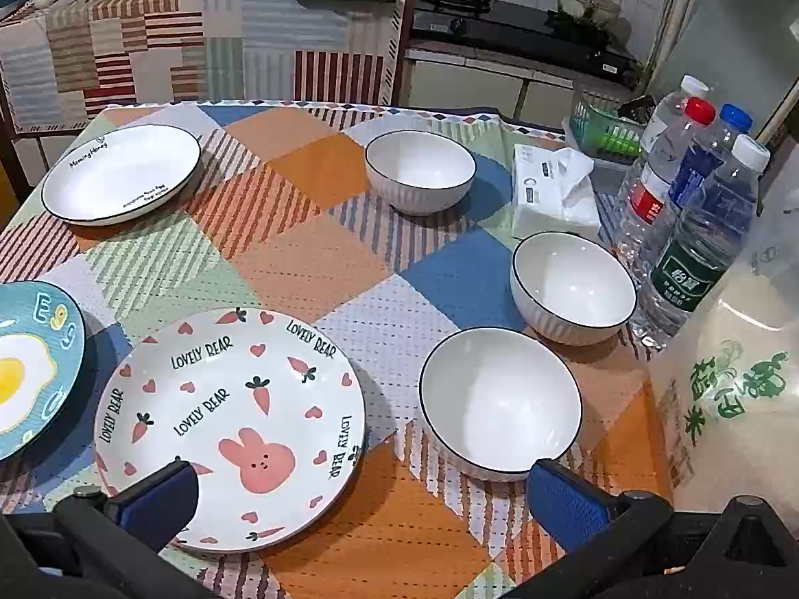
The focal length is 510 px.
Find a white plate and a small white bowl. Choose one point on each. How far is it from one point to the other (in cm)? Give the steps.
White plate: at (250, 395), depth ≈ 39.2 cm
Small white bowl: at (498, 395), depth ≈ 39.3 cm
Offset across the image ≈ 19.4 cm
Depth offset = 39.3 − 39.2 = 0.1 cm
Straight-line distance = √(offset across the image² + depth offset²) = √(19.4² + 0.1²) = 19.4 cm
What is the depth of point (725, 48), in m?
0.71
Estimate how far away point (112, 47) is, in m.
1.22
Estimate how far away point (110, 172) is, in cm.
57.2
